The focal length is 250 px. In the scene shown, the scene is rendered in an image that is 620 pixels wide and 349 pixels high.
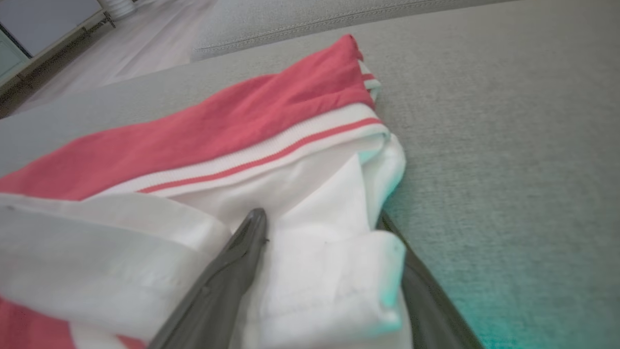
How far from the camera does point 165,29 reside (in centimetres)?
186.9

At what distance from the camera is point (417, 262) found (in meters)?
0.07

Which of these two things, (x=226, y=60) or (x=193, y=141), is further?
(x=226, y=60)

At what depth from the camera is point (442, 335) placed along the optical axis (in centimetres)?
5.6

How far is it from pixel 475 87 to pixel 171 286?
0.531 feet

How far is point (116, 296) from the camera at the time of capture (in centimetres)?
6.8

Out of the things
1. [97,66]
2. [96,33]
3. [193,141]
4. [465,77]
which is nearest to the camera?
[193,141]

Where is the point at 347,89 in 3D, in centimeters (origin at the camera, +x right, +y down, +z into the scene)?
(1.7, -3.8, 11.7)

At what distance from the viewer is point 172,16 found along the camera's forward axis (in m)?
2.09

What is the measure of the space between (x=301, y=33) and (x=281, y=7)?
59 millimetres

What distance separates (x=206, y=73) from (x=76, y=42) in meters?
2.81

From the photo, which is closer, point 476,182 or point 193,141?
point 476,182

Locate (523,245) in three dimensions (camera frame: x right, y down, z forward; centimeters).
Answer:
(7.0, 2.3, 7.8)

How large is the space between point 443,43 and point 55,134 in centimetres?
32.0

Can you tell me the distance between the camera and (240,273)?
0.08m

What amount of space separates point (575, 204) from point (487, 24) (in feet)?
0.52

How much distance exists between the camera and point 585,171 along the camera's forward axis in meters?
0.09

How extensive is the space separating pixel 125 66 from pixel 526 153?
196.7cm

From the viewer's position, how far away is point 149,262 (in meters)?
0.07

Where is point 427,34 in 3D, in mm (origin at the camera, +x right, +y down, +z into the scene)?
(86, -103, 190)

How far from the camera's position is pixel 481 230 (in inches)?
3.31

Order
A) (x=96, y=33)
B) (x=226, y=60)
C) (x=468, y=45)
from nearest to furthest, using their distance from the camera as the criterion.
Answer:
1. (x=468, y=45)
2. (x=226, y=60)
3. (x=96, y=33)

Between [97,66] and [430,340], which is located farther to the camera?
[97,66]
